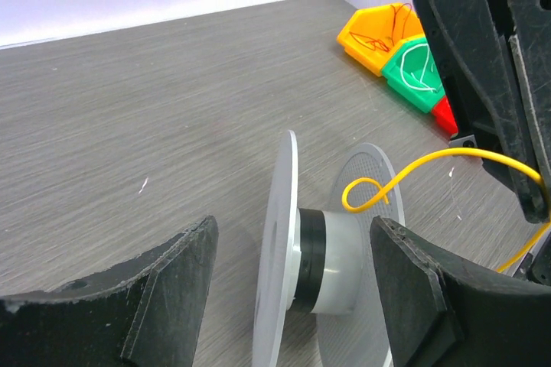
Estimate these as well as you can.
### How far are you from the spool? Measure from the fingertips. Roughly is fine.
About 91 mm

